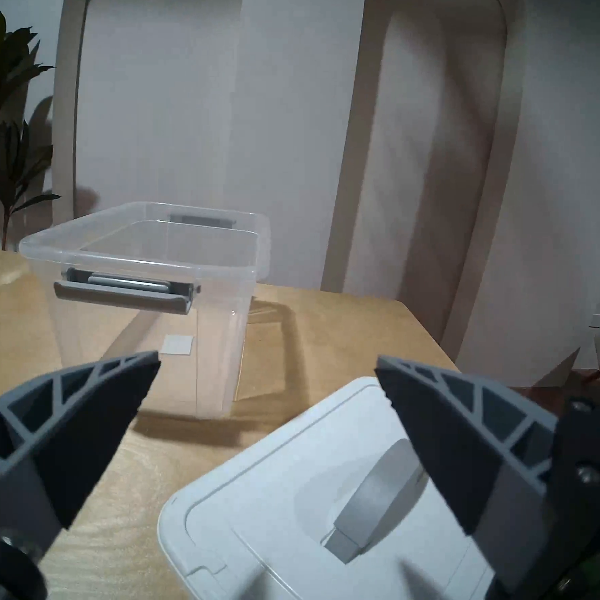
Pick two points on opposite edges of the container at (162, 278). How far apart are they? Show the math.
Real span ≈ 16.3 cm
Edges: (45, 294), (246, 317)
Apparent span = √((246 - 45)² + (317 - 294)²) = 202 px
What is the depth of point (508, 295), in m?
1.572
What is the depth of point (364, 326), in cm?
54.6
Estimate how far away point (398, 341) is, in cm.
50.7
